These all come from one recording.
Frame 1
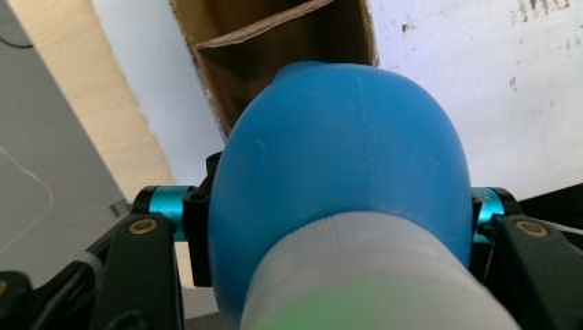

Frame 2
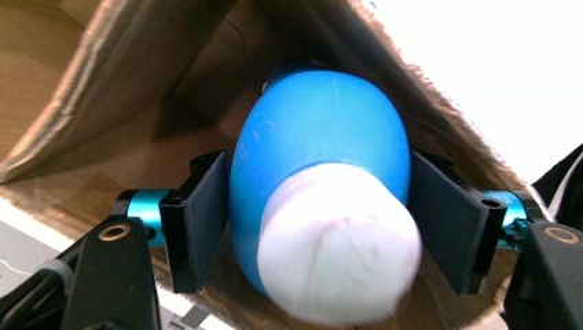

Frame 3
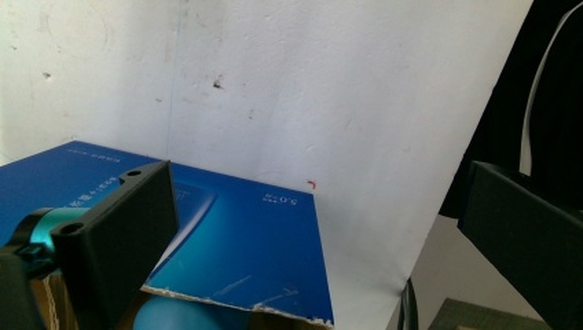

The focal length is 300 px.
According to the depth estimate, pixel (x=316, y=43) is 27 cm from the camera.
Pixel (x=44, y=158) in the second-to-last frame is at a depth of 8 cm.
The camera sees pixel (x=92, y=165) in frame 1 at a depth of 106 cm.
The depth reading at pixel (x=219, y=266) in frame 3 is 18 cm.
